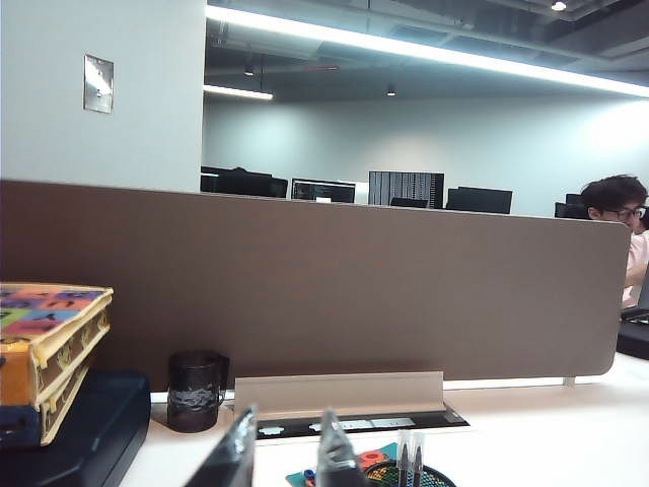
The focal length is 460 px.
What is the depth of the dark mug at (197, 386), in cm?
65.9
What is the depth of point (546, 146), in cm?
507.7
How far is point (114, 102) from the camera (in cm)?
202.9
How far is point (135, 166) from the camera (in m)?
2.135
